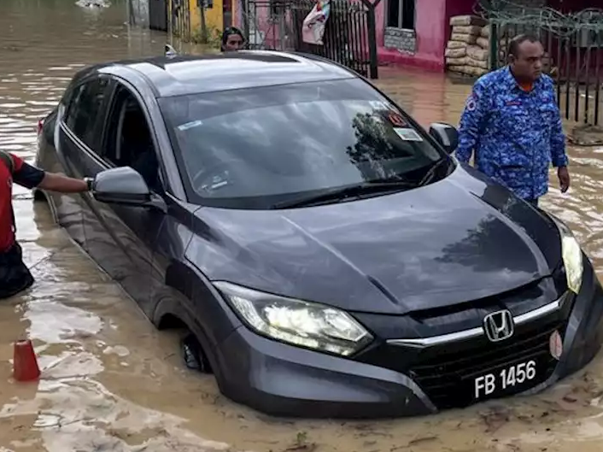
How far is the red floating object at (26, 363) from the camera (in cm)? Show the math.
Endpoints: (26, 339), (26, 381)
Physical size ~ 19.5 cm
Size in pixels = 381 - 339 = 42 px
Focal length ~ 860 px
Depth = focal length * physical size / size in pixels = 860 * 19.5 / 42 = 399.3 cm
